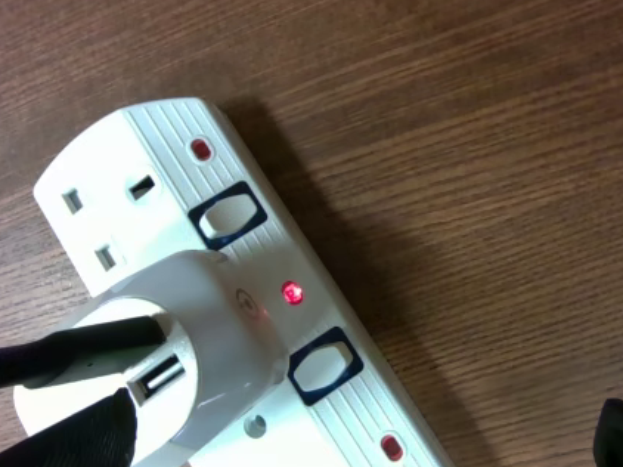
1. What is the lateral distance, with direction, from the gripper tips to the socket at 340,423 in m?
Left by 0.008m.
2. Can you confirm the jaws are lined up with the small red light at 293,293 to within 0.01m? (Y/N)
N.
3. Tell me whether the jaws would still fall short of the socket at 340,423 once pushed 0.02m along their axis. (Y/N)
Y.
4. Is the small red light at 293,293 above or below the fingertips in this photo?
Above.
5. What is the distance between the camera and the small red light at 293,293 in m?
Approx. 0.148m.
